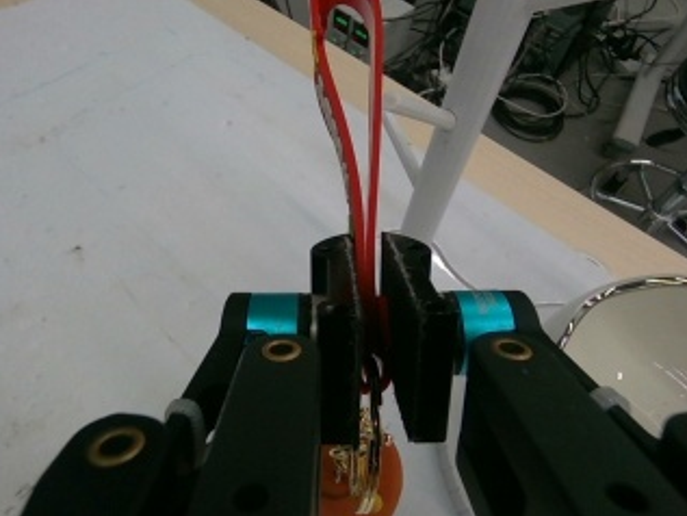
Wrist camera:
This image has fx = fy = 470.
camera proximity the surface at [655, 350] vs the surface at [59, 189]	surface at [655, 350]
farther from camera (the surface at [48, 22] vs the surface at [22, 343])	surface at [48, 22]
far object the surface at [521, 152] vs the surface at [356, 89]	surface at [521, 152]
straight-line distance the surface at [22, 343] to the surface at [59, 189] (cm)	11.9
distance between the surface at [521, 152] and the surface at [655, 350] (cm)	122.8
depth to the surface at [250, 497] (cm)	4.8
